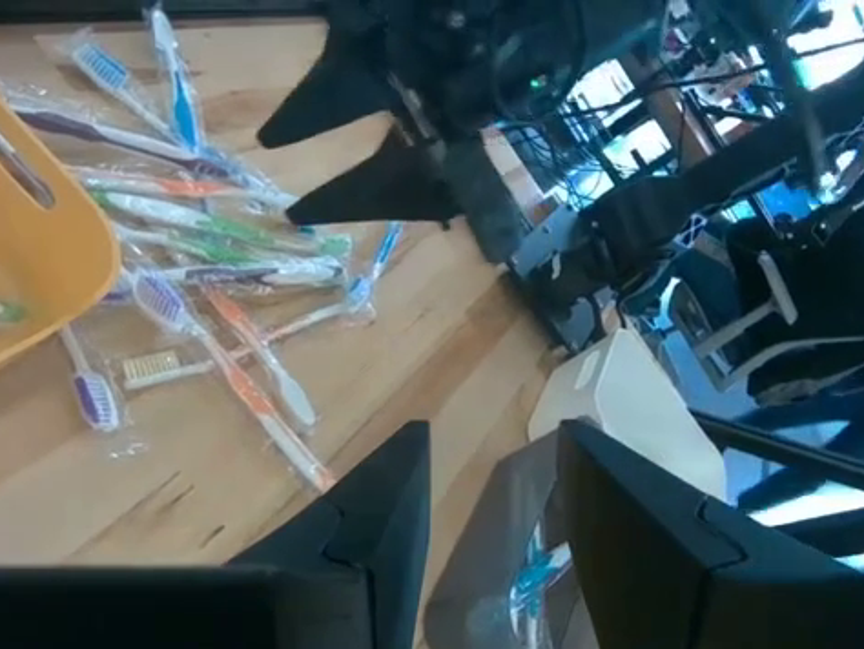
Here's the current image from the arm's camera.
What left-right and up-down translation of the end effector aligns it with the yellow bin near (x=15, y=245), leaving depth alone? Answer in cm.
Move the gripper 21.2 centimeters left and 0.2 centimeters up.
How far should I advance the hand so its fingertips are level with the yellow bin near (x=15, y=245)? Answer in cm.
About 17.1 centimeters, forward only.
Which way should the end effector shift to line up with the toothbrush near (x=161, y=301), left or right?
Left, judging by the image.
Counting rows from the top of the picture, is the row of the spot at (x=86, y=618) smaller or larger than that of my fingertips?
The row number is larger for the spot at (x=86, y=618).
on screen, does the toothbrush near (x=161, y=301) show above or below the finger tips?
In the picture, the toothbrush near (x=161, y=301) is above the finger tips.
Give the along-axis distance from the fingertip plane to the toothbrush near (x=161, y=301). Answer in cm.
19.9 centimeters along the approach axis.
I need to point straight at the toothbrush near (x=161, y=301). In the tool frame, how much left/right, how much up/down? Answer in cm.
The sideways and vertical offset from the gripper's axis to the toothbrush near (x=161, y=301) is 16.3 centimeters left and 3.4 centimeters down.
